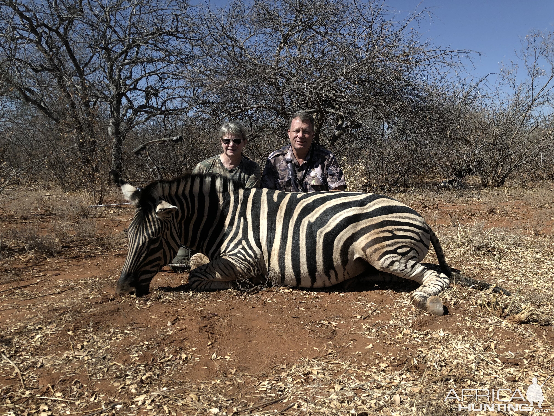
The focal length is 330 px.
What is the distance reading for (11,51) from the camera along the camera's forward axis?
6.91m

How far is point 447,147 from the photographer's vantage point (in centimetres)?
1091

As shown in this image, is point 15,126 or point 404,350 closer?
point 404,350

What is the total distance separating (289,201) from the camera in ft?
12.3

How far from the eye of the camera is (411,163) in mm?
11531

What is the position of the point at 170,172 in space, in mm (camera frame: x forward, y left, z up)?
(10945, 3533, 1167)

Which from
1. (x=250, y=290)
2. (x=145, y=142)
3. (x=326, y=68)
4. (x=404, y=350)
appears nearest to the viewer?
(x=404, y=350)

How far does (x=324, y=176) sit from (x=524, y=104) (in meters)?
12.0

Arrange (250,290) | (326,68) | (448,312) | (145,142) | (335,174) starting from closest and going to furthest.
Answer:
(448,312) → (250,290) → (335,174) → (326,68) → (145,142)

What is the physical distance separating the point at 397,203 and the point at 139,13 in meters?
12.6

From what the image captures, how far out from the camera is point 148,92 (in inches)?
488

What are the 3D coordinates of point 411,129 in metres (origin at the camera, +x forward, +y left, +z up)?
(9.84, -4.03, 2.34)

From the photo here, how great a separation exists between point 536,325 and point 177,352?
9.65ft

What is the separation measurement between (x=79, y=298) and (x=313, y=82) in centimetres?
755

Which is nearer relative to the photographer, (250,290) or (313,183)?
(250,290)

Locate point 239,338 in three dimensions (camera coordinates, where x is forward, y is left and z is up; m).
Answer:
(2.71, 0.31, -1.07)

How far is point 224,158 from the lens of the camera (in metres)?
4.67

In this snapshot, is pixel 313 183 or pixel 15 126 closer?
pixel 313 183

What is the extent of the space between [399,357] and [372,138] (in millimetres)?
8733

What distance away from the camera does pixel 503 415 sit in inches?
75.0

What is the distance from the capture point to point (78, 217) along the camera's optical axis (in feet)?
23.1

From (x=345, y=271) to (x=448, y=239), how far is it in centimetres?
267

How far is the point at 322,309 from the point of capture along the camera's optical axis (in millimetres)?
3213
